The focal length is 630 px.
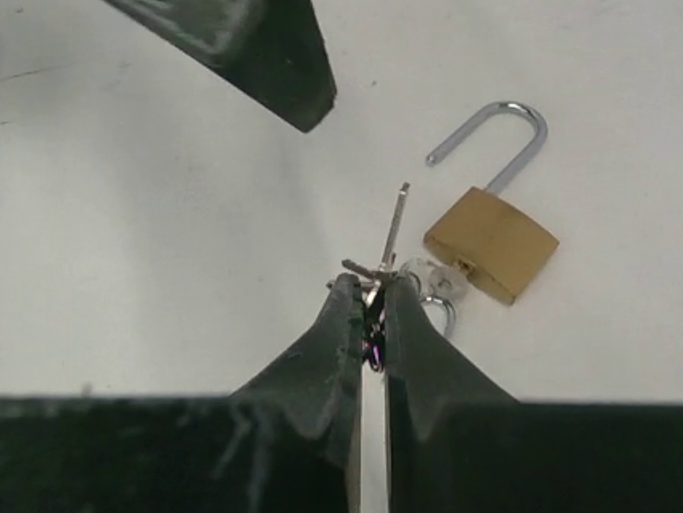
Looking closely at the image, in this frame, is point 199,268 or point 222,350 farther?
point 199,268

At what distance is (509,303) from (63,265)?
0.23m

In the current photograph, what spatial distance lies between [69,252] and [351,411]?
29.7cm

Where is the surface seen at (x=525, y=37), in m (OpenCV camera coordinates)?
(0.131, -0.156, 0.427)

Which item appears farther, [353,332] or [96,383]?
[96,383]

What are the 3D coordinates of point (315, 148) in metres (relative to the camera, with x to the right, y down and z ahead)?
(-0.015, -0.065, 0.372)

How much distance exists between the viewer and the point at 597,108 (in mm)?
390

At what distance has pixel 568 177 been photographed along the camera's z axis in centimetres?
35.9

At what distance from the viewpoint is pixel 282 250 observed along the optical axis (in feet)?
1.10

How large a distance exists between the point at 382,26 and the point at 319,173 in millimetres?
142

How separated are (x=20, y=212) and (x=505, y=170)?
271mm

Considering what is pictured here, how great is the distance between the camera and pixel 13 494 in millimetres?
33

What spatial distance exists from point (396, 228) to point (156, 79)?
191 mm

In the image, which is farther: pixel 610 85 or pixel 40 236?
pixel 610 85

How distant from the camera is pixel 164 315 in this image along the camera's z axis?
315 mm

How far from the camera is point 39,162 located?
367 mm

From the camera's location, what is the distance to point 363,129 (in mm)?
380

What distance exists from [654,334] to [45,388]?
293 millimetres

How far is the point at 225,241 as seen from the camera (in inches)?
13.29

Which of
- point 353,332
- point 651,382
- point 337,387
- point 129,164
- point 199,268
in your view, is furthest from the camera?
point 129,164

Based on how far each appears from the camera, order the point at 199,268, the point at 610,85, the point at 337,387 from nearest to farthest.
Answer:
the point at 337,387 → the point at 199,268 → the point at 610,85

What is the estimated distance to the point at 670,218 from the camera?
0.34 meters

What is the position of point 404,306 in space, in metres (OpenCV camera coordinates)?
(0.012, 0.010, 0.120)
